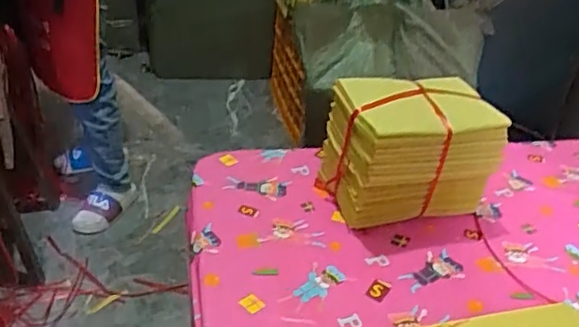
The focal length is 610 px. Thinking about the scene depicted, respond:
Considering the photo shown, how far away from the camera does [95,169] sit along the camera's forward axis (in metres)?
1.855

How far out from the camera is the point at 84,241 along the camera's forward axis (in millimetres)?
1764

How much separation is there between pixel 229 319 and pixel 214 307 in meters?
0.022

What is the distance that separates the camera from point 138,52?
8.969ft

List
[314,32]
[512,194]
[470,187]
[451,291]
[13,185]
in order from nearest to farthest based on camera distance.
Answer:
[451,291], [470,187], [512,194], [314,32], [13,185]

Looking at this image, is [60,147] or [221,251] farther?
[60,147]

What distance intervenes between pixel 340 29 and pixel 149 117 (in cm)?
142.3

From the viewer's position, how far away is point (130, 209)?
1820mm

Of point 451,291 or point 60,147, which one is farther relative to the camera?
point 60,147

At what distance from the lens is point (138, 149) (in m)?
2.233

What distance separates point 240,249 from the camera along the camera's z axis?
647 mm

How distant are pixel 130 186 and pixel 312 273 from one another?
133.3cm

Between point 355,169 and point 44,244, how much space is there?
135.5 centimetres

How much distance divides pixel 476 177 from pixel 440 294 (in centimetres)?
14.5

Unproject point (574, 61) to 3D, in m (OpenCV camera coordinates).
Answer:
(0.650, -0.232, 1.393)

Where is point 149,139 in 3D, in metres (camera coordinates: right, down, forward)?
(-0.502, -0.087, 2.187)

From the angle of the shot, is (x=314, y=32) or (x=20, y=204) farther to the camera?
(x=20, y=204)

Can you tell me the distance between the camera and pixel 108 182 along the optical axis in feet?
6.096

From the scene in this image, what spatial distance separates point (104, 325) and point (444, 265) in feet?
3.538

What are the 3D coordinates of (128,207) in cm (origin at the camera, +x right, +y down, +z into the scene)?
(-47.9, 13.1, 182.0)

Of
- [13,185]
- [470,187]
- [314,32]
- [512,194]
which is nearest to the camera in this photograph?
[470,187]

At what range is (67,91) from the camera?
174.9 centimetres

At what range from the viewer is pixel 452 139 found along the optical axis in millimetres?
643
